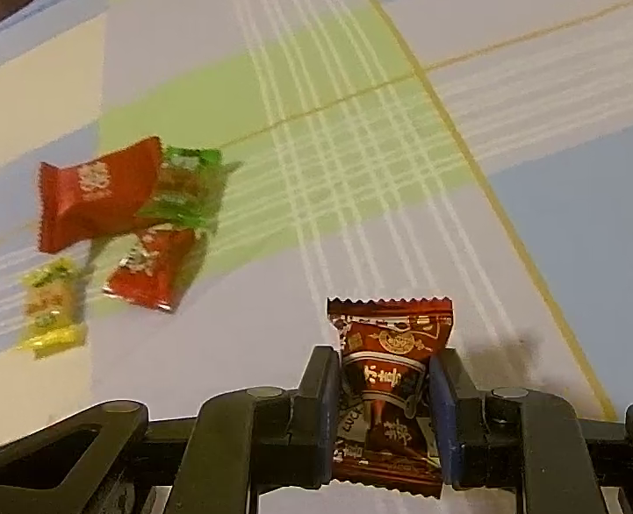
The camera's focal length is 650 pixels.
Q1. Distance from point (216, 437) to point (586, 115), in inches?
A1. 8.8 in

Q2. How far off is point (161, 244) from whoever took this picture, in inches?
A2. 10.4 in

Q3. How far back from the lens is point (429, 104), in inches?
A3. 11.2 in

